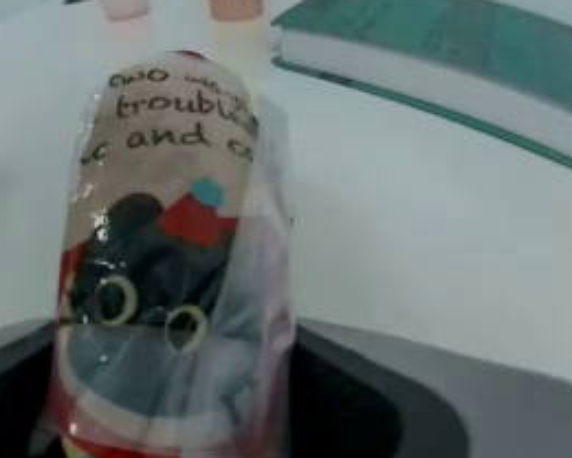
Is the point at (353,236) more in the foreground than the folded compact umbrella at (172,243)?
no
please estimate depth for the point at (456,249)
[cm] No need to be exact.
I'd estimate 16 centimetres.
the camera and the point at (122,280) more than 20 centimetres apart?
no
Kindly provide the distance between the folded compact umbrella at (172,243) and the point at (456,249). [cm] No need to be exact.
13 centimetres or so.
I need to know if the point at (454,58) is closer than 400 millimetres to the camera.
yes
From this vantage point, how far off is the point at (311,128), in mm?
Approximately 197 millimetres.
